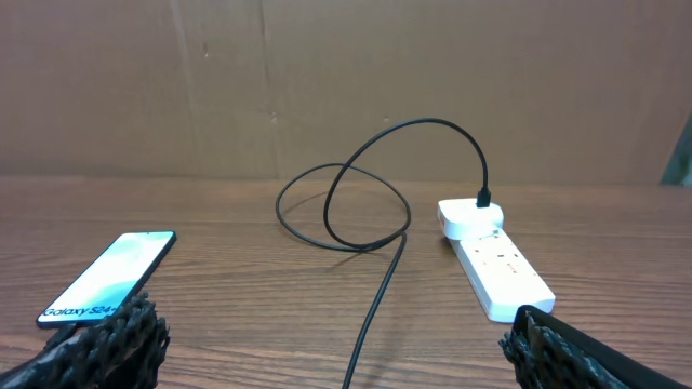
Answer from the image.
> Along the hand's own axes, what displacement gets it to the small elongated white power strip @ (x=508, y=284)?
Go 15.9 cm right, 15.0 cm down and 20.0 cm forward.
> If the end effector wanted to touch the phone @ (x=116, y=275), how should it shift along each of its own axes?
The TCP reaches the phone @ (x=116, y=275) after a tool-frame translation of 25.6 cm left, 17.5 cm down and 24.4 cm forward.
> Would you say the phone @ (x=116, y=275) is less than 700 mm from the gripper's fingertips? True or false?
true
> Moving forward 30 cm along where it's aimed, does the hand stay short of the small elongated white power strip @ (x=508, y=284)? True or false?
false
